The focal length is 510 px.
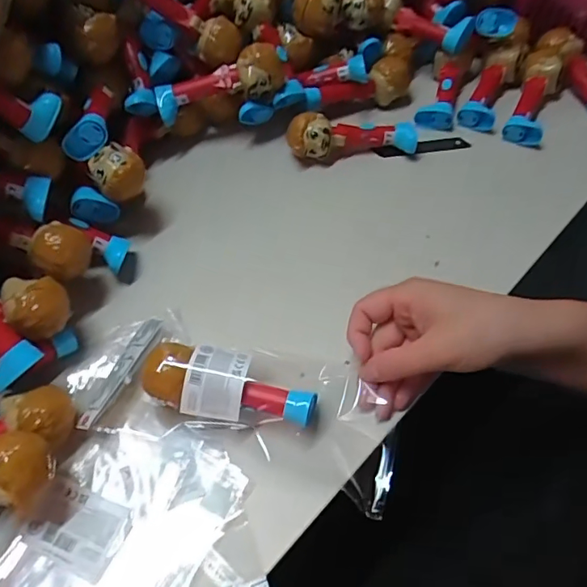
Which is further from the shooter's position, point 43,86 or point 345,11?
point 345,11

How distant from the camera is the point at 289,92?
50.5cm

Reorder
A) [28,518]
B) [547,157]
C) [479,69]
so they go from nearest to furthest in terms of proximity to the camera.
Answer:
[28,518] → [547,157] → [479,69]

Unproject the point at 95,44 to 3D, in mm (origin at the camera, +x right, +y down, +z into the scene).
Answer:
(-170, -214, 438)

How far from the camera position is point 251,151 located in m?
0.541

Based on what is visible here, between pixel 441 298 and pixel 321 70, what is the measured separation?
1.042 ft

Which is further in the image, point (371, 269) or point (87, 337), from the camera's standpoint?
point (371, 269)

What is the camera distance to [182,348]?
362mm

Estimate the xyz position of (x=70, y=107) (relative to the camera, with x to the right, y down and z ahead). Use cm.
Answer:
(-18.7, -15.6, 42.9)

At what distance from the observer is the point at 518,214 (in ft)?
1.855

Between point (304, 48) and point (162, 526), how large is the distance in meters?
0.474

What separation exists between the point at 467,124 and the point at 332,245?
0.630 feet

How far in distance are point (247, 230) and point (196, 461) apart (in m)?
0.266

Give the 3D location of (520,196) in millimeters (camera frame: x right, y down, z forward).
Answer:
(246, -106, 553)

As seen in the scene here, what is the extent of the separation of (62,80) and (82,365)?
0.232m

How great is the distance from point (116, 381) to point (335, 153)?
0.311 meters

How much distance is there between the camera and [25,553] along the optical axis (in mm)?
322

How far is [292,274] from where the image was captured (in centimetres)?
58.5

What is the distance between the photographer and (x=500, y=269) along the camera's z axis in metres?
0.599

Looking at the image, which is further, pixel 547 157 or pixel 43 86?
pixel 547 157

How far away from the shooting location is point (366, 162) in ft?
1.722

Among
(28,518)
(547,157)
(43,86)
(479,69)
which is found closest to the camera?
(28,518)

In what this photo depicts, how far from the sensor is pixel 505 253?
23.22 inches
